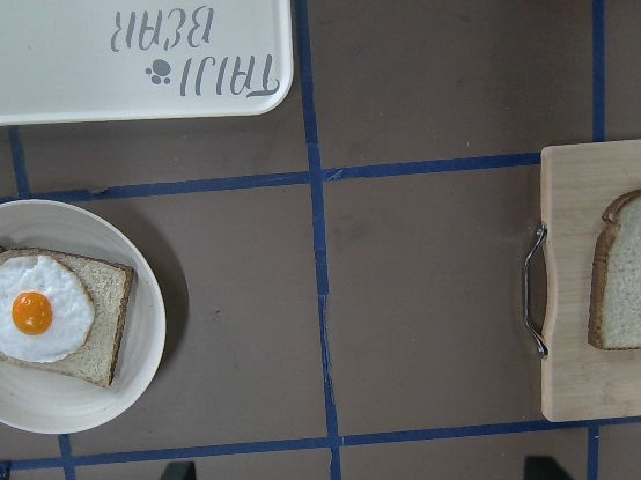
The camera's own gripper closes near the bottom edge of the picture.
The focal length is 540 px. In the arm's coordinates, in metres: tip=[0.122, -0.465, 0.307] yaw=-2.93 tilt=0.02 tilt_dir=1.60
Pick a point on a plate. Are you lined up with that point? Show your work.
Plate: pixel (30, 399)
Spot straight below the gripper: (333, 304)
Offset right in the picture ≈ -0.267 m
Offset up in the picture ≈ -0.079 m
Picture right, in the arm's axes = (cos(yaw), sin(yaw)) = (cos(-2.93), sin(-2.93)) = (-0.978, -0.210)
Picture up, in the arm's axes = (-sin(yaw), cos(yaw)) = (0.210, -0.978)
Move = offset right × picture right + offset up × picture up = -0.267 × (-0.978, -0.210) + (-0.079) × (0.210, -0.978) = (0.245, 0.133) m
Goal = tip + move = (0.122, -0.465) + (0.245, 0.133) = (0.367, -0.332) m
Distance to move = √(0.245² + 0.133²) = 0.279 m
Lined up (within 0.02 m)? 0.279 ≥ 0.02, so no
